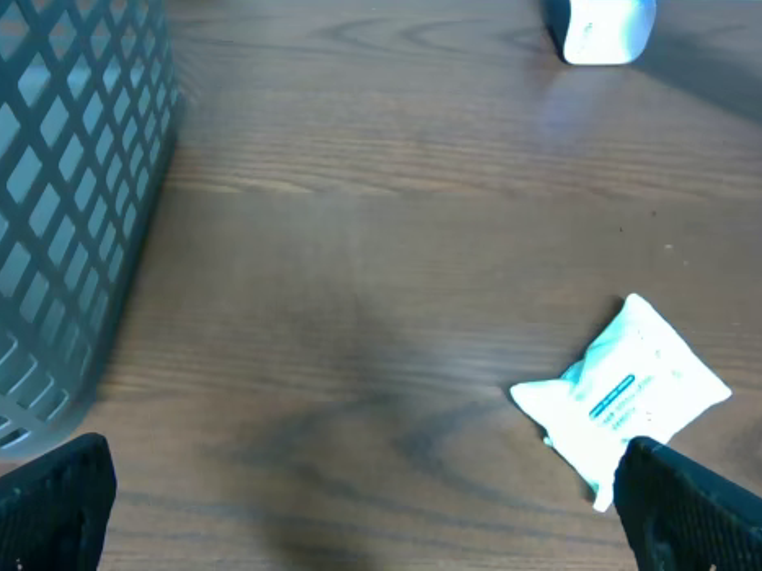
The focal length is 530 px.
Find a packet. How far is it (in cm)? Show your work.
Pixel: (638, 389)
Endpoints: (557, 450), (679, 338)
Size in the image = sqrt((679 - 557)**2 + (450 - 338)**2) = 166 px
Actual size ~ 11.0 cm
Depth = focal length * actual size / size in the image = 530 * 11.0 / 166 = 35.1 cm
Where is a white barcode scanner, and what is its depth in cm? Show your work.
Pixel: (598, 13)
Endpoints: (547, 24), (653, 24)
Size in the image = 653 - 547 = 106 px
Actual size ~ 10.9 cm
Depth = focal length * actual size / size in the image = 530 * 10.9 / 106 = 54.5 cm
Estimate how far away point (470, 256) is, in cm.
41.6
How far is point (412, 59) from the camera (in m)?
0.564
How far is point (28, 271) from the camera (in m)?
0.241
